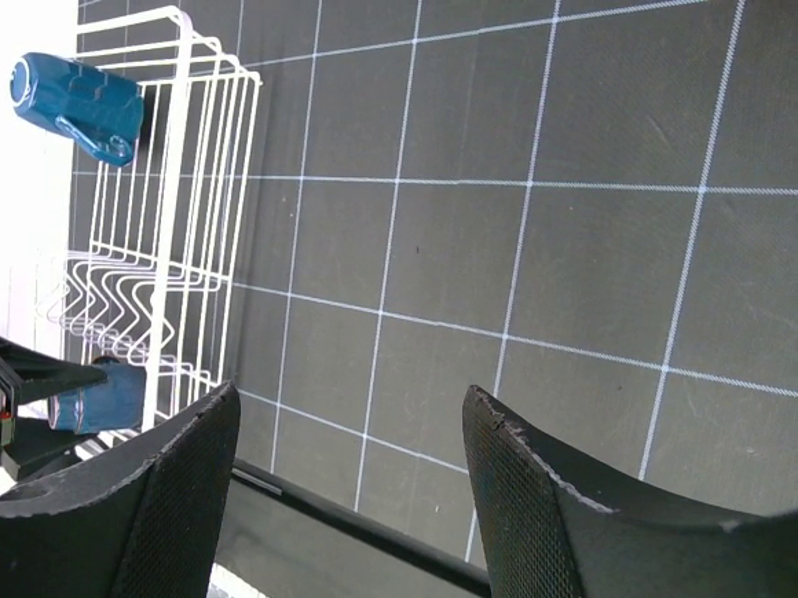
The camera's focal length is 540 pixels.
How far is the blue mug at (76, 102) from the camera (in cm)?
57.7
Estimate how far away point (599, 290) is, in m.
0.35
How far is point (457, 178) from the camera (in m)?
0.41
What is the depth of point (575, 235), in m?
0.36
